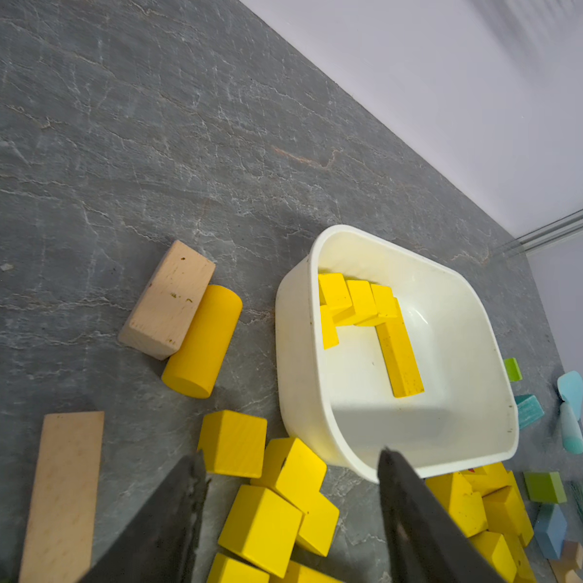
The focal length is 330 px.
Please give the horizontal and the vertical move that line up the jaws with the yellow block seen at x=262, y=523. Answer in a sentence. The gripper is lined up with the yellow block seen at x=262, y=523 once it moves 1.2 centimetres to the left and 9.5 centimetres down.
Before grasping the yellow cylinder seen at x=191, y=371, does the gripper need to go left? Yes.
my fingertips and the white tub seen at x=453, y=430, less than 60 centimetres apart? Yes.
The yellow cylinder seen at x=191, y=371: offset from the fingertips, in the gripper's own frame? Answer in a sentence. The gripper should go 5.2 centimetres to the left, 3.3 centimetres down and 8.0 centimetres forward.
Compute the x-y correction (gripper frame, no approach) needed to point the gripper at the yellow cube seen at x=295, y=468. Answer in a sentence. Move the gripper 0.7 centimetres to the right and 9.1 centimetres down.
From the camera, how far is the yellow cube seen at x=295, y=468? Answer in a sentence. The distance from the camera to the yellow cube seen at x=295, y=468 comes out to 19.5 centimetres.
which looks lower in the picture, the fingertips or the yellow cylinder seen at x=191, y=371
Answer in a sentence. The fingertips are lower in the picture.
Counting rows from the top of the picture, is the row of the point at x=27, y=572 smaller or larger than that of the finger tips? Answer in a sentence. The row number is larger for the point at x=27, y=572.
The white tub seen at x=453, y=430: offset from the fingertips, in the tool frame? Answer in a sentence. Move the gripper 17.4 centimetres to the right, 18.6 centimetres down and 17.5 centimetres forward.
